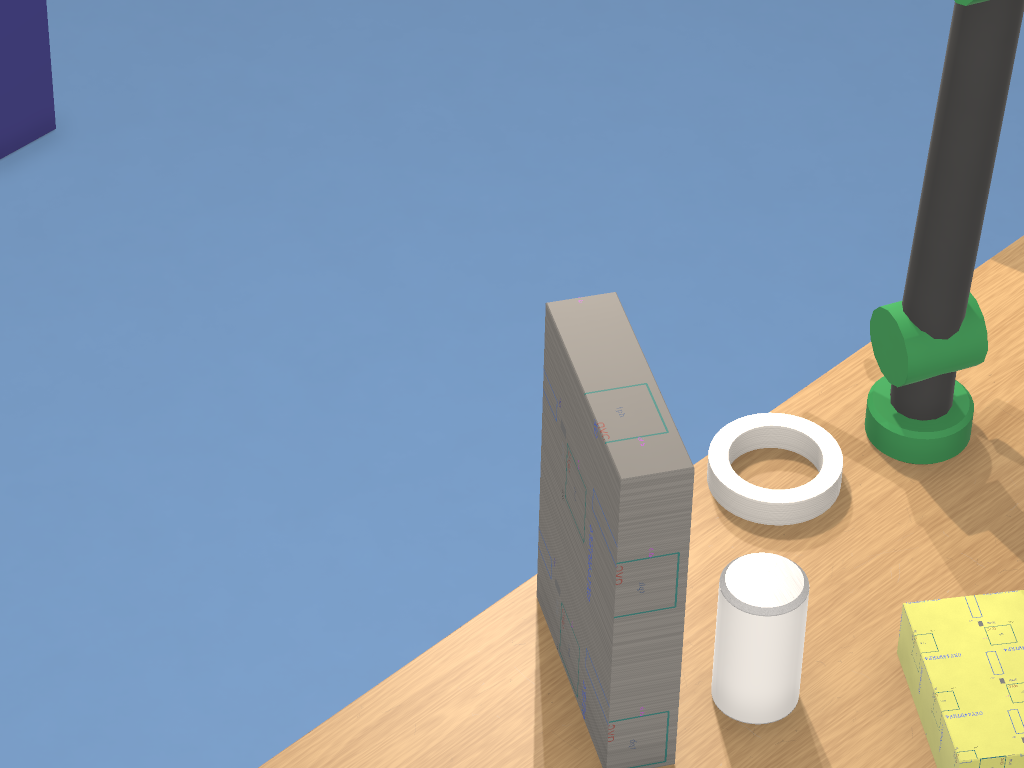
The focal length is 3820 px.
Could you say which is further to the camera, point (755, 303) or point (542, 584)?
point (755, 303)

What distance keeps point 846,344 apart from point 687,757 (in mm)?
1789

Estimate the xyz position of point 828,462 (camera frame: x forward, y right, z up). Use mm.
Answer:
(3040, 252, -63)

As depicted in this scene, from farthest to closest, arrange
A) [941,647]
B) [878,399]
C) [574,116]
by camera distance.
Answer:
[574,116]
[878,399]
[941,647]

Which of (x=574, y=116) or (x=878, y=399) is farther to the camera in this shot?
(x=574, y=116)

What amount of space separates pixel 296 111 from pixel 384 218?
9.74 inches

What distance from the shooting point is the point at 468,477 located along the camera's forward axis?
172.30 inches

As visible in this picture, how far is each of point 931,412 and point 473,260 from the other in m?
1.668

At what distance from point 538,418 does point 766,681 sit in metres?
1.654

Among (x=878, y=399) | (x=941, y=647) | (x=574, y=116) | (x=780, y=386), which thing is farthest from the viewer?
(x=574, y=116)

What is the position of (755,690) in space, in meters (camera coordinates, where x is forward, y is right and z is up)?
(2.825, 0.180, -0.227)

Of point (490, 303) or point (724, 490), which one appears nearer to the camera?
point (724, 490)

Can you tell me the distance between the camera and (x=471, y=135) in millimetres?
4863

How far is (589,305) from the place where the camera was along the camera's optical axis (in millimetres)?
2755

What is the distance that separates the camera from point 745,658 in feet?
9.207

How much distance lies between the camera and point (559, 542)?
2840 millimetres

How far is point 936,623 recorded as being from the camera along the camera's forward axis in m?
2.861

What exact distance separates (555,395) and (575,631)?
186 mm

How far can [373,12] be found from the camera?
5.061 meters

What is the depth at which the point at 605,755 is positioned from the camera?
2801 mm

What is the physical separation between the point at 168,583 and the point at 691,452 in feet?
2.074

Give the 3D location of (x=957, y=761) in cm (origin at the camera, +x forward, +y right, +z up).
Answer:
(276.1, 32.2, -27.3)

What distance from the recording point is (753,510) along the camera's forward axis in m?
3.013
